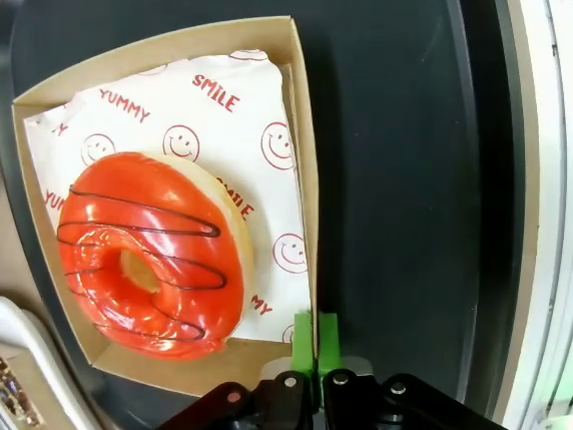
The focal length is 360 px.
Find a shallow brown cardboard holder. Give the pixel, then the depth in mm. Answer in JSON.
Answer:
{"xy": [302, 152], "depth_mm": 121}

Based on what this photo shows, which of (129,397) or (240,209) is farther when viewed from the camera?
(129,397)

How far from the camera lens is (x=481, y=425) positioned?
0.071 metres

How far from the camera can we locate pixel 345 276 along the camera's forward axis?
0.147 metres

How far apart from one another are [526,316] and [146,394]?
0.758ft

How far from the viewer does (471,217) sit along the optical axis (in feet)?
0.410

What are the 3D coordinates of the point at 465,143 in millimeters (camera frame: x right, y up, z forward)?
(64, 26, 118)

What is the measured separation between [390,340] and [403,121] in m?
0.093

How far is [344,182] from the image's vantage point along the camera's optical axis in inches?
5.35

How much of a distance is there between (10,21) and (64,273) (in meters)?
0.165

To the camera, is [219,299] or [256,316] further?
[256,316]

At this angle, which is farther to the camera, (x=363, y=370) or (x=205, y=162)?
(x=205, y=162)

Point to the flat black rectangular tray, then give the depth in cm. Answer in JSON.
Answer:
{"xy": [390, 164], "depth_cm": 12.9}

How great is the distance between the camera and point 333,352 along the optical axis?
11.2cm

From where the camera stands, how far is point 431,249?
0.437 ft

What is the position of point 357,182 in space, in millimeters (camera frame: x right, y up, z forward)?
(26, 12, 134)

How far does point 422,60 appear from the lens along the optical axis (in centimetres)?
11.4

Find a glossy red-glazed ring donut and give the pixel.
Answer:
(152, 256)

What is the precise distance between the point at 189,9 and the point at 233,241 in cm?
9.8

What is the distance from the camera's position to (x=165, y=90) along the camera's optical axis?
0.128 meters
